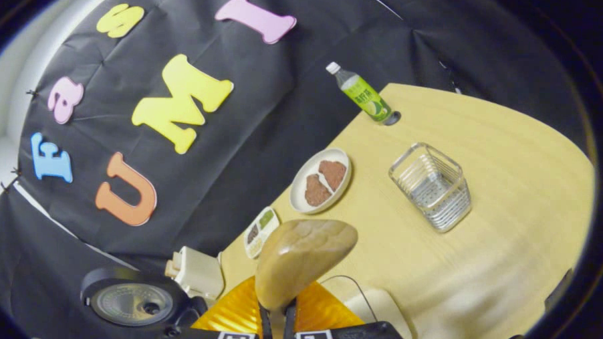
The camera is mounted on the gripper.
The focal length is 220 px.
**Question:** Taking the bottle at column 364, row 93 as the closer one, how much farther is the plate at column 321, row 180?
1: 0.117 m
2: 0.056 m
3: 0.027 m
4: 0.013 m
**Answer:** 1

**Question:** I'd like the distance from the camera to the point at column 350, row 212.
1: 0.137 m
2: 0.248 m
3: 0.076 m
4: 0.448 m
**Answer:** 4

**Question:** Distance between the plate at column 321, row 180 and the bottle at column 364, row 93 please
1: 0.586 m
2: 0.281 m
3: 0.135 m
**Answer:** 2

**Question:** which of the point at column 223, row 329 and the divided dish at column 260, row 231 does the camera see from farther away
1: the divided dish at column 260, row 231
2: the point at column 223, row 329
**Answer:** 1

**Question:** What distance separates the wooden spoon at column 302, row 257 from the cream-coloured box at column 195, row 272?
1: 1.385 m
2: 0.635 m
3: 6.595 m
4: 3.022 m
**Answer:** 2

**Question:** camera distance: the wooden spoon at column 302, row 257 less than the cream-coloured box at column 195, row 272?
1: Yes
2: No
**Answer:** 1

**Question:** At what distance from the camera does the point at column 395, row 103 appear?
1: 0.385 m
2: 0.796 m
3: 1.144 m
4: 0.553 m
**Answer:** 4

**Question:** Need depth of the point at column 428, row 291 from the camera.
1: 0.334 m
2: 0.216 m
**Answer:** 2

